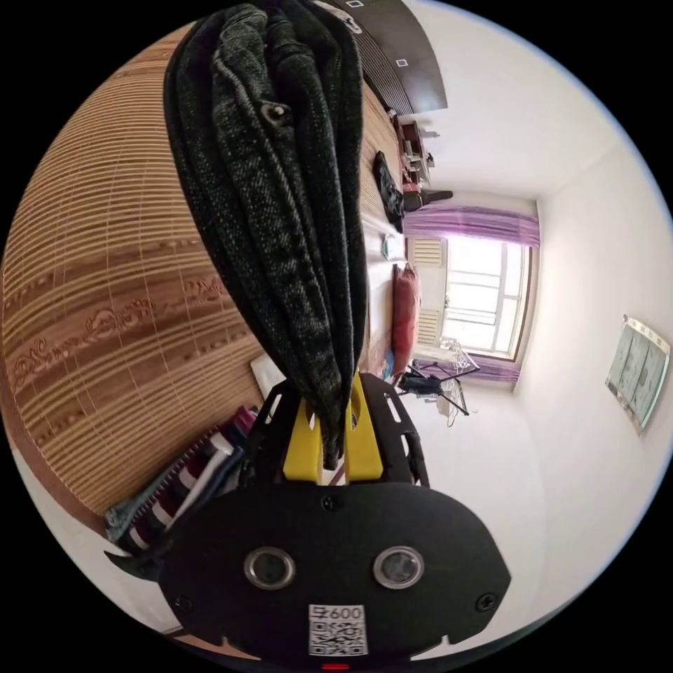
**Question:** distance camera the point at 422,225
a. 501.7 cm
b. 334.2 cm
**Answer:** b. 334.2 cm

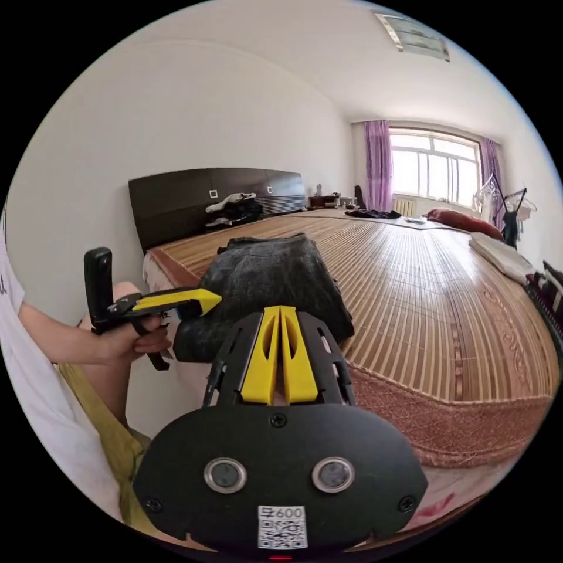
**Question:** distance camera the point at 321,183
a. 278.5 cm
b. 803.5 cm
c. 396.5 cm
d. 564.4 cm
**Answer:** a. 278.5 cm

